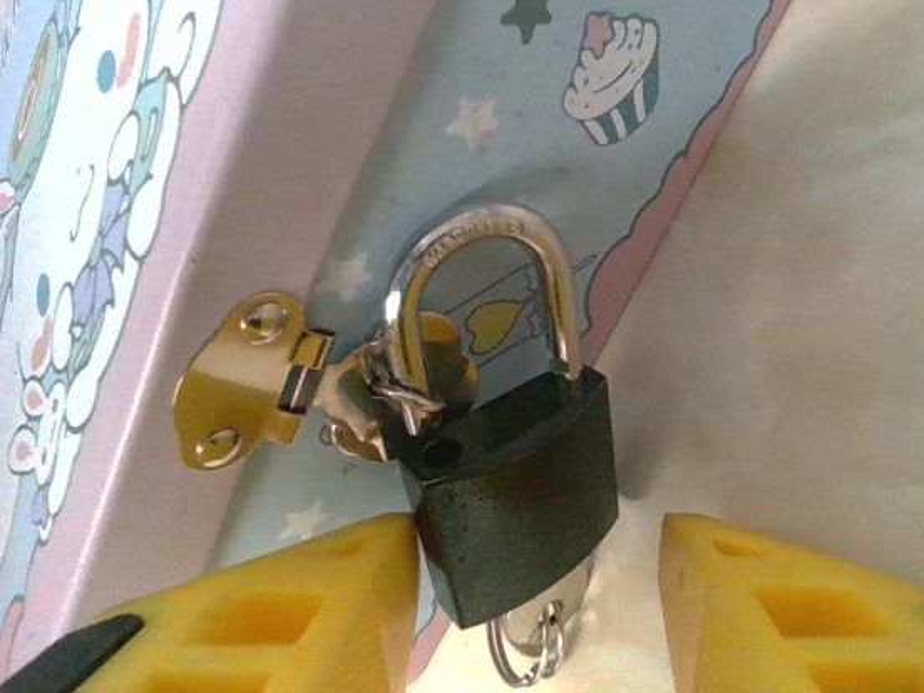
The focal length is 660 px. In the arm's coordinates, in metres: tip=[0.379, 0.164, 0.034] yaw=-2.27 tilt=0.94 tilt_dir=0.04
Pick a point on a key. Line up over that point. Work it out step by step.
Key: at (533, 646)
Spot straight below the gripper: (540, 547)
Error right in the picture ≈ -0.015 m
Error up in the picture ≈ -0.019 m
Picture right, in the arm's axes = (cos(yaw), sin(yaw)) = (cos(-2.27), sin(-2.27)) = (-0.644, -0.765)
Picture up, in the arm's axes = (-sin(yaw), cos(yaw)) = (0.765, -0.644)
Move = error right · picture right + error up · picture up = -0.015 · (-0.644, -0.765) + (-0.019) · (0.765, -0.644) = (-0.005, 0.024) m
Target = tip + move = (0.379, 0.164) + (-0.005, 0.024) = (0.374, 0.188) m
Length of the move = √((-0.005)² + 0.024²) = 0.025 m
Lined up to begin with (within 0.02 m)? 0.025 ≥ 0.02, so no
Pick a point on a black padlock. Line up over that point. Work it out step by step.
Black padlock: at (509, 501)
Spot straight below the gripper: (540, 547)
Error right in the picture ≈ 0.004 m
Error up in the picture ≈ 0.008 m
Picture right, in the arm's axes = (cos(yaw), sin(yaw)) = (cos(-2.27), sin(-2.27)) = (-0.644, -0.765)
Picture up, in the arm's axes = (-sin(yaw), cos(yaw)) = (0.765, -0.644)
Move = error right · picture right + error up · picture up = 0.004 · (-0.644, -0.765) + 0.008 · (0.765, -0.644) = (0.004, -0.008) m
Target = tip + move = (0.379, 0.164) + (0.004, -0.008) = (0.383, 0.156) m
Length of the move = √(0.004² + (-0.008)²) = 0.009 m
Lined up to begin with (within 0.02 m)? 0.009 < 0.02, so yes
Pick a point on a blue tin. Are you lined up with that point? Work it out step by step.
Blue tin: at (553, 59)
Spot straight below the gripper: (540, 547)
Error right in the picture ≈ 0.018 m
Error up in the picture ≈ 0.061 m
Picture right, in the arm's axes = (cos(yaw), sin(yaw)) = (cos(-2.27), sin(-2.27)) = (-0.644, -0.765)
Picture up, in the arm's axes = (-sin(yaw), cos(yaw)) = (0.765, -0.644)
Move = error right · picture right + error up · picture up = 0.018 · (-0.644, -0.765) + 0.061 · (0.765, -0.644) = (0.035, -0.053) m
Target = tip + move = (0.379, 0.164) + (0.035, -0.053) = (0.414, 0.111) m
Length of the move = √(0.035² + (-0.053)²) = 0.064 m
Lined up (within 0.02 m)? 0.064 ≥ 0.02, so no
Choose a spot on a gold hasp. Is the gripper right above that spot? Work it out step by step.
Gold hasp: at (253, 384)
Spot straight below the gripper: (540, 547)
Error right in the picture ≈ -0.011 m
Error up in the picture ≈ 0.022 m
Picture right, in the arm's axes = (cos(yaw), sin(yaw)) = (cos(-2.27), sin(-2.27)) = (-0.644, -0.765)
Picture up, in the arm's axes = (-sin(yaw), cos(yaw)) = (0.765, -0.644)
Move = error right · picture right + error up · picture up = -0.011 · (-0.644, -0.765) + 0.022 · (0.765, -0.644) = (0.024, -0.006) m
Target = tip + move = (0.379, 0.164) + (0.024, -0.006) = (0.403, 0.158) m
Length of the move = √(0.024² + (-0.006)²) = 0.025 m
Lined up (within 0.02 m)? 0.025 ≥ 0.02, so no
